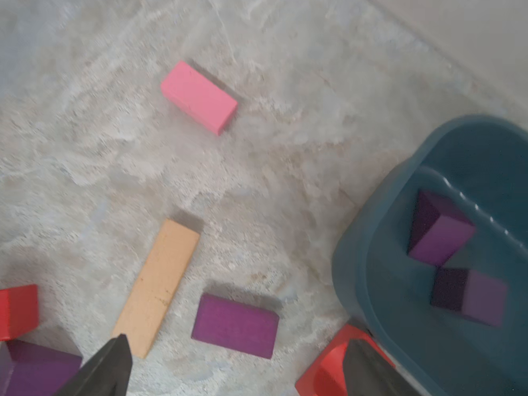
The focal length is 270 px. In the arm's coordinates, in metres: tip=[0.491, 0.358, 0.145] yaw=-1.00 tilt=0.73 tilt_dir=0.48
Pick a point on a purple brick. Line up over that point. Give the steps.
Purple brick: pixel (235, 325)
Going straight down, the gripper lands at: (229, 304)
Gap right in the picture: about 0.004 m
Gap up in the picture: about -0.014 m
Picture right, in the arm's axes = (cos(yaw), sin(yaw)) = (cos(-1.00), sin(-1.00)) = (0.540, -0.841)
Picture up, in the arm's axes = (-sin(yaw), cos(yaw)) = (0.841, 0.540)
Move = gap right * picture right + gap up * picture up = 0.004 * (0.540, -0.841) + (-0.014) * (0.841, 0.540) = (-0.010, -0.011) m
New position = tip + move = (0.491, 0.358) + (-0.010, -0.011) = (0.481, 0.347) m
Distance to move = sqrt((-0.010)^2 + (-0.011)^2) = 0.015 m
Lined up before the move (within 0.02 m)? 0.015 < 0.02, so yes
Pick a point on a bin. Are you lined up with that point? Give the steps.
Bin: pixel (362, 242)
Going straight down, the gripper lands at: (229, 304)
Gap right in the picture: about 0.076 m
Gap up in the picture: about 0.038 m
Picture right, in the arm's axes = (cos(yaw), sin(yaw)) = (cos(-1.00), sin(-1.00)) = (0.540, -0.841)
Picture up, in the arm's axes = (-sin(yaw), cos(yaw)) = (0.841, 0.540)
Move = gap right * picture right + gap up * picture up = 0.076 * (0.540, -0.841) + 0.038 * (0.841, 0.540) = (0.073, -0.043) m
New position = tip + move = (0.491, 0.358) + (0.073, -0.043) = (0.564, 0.315) m
Distance to move = sqrt(0.073^2 + (-0.043)^2) = 0.085 m
Lined up (within 0.02 m)? 0.085 >= 0.02, so no
